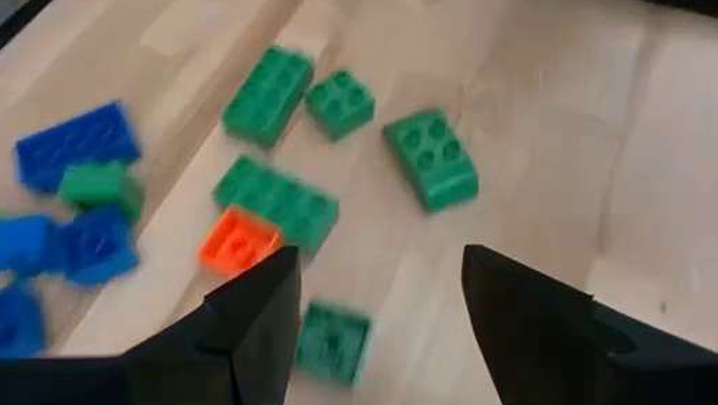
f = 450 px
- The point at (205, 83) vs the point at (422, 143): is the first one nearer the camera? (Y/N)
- N
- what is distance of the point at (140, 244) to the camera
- 246 mm
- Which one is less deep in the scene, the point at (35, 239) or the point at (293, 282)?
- the point at (293, 282)
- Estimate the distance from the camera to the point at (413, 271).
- 241 mm
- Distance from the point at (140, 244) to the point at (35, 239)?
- 50 mm
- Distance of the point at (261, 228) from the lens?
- 230 mm
